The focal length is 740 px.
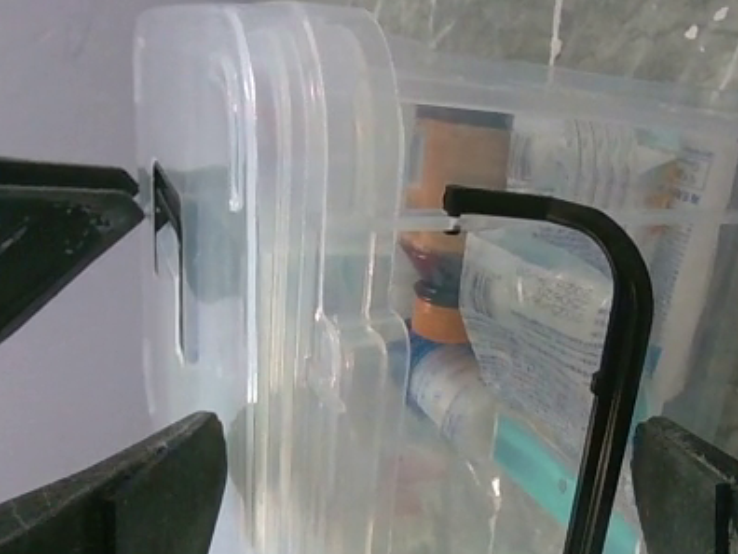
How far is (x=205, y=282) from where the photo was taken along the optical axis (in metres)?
0.177

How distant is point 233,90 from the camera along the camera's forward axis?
131mm

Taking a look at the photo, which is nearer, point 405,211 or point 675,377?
point 405,211

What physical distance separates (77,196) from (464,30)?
17.5 centimetres

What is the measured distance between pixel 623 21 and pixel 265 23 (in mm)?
146

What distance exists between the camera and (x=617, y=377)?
0.420ft

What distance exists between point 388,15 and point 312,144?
1.034ft

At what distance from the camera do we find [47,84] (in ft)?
2.281

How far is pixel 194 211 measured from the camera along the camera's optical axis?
0.594ft

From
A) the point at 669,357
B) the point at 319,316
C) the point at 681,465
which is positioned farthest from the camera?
the point at 669,357

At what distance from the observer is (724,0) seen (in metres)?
0.192

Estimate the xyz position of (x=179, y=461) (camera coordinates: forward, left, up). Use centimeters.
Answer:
(12.7, 3.2, -3.1)

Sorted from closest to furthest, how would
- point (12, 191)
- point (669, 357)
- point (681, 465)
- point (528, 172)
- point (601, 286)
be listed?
point (681, 465), point (528, 172), point (601, 286), point (669, 357), point (12, 191)

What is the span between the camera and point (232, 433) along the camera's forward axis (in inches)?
6.04

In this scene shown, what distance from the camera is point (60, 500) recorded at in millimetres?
100

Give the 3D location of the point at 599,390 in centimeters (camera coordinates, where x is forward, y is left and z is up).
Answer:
(13.1, -4.3, -2.1)

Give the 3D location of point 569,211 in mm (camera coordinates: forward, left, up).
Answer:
(134, -37, 12)

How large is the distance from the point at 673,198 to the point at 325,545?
0.371 ft

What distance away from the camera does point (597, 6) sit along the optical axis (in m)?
0.243

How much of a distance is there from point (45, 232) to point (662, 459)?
0.779 feet

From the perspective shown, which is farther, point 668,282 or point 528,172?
point 668,282

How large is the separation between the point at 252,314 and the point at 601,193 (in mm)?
80

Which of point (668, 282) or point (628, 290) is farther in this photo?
point (668, 282)
